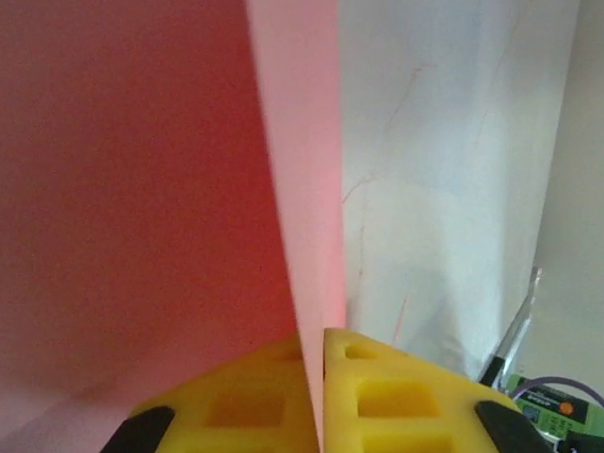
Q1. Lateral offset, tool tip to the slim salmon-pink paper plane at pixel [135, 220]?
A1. left: 34 mm

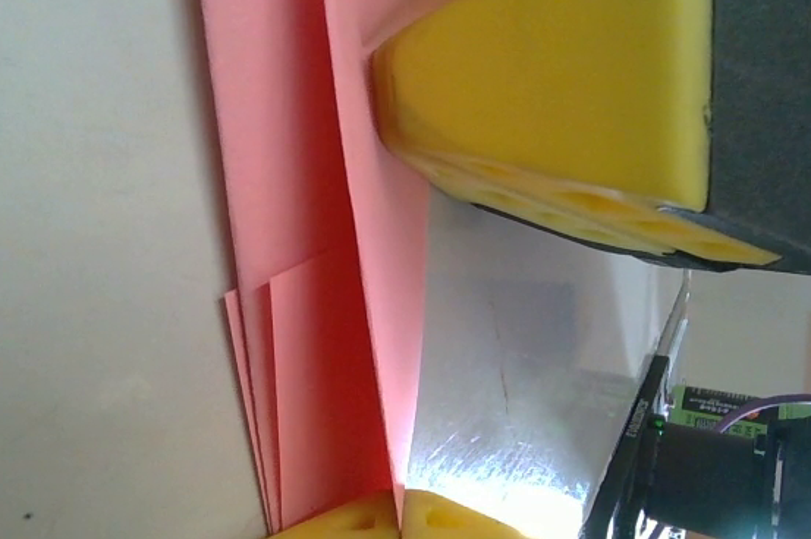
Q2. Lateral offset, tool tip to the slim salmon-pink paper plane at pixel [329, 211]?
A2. left: 10 mm

